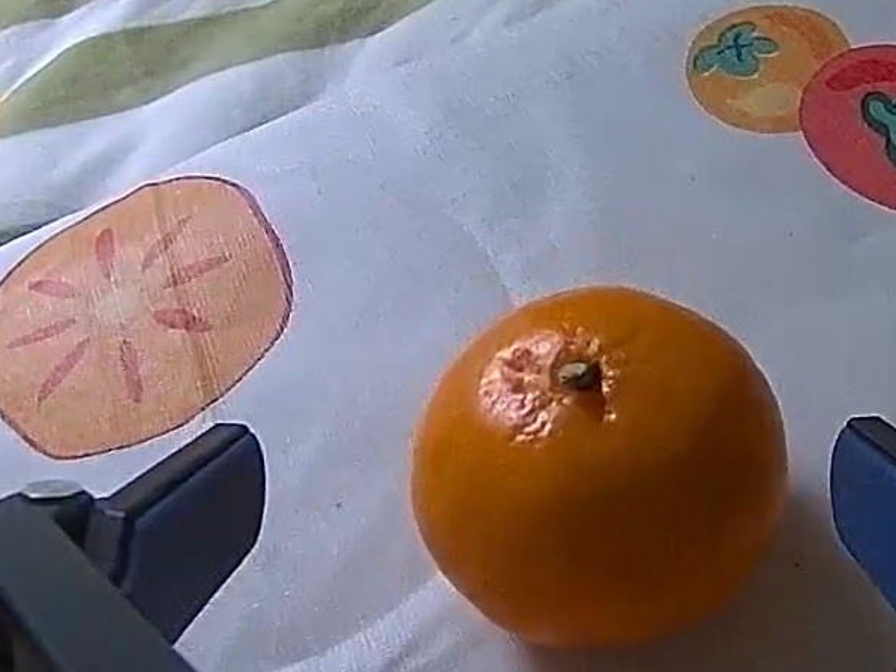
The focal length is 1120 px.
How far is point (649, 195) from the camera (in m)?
0.25
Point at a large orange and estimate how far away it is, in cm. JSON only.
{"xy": [596, 476], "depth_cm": 15.6}
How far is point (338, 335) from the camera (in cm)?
23.3
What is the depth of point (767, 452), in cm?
16.9
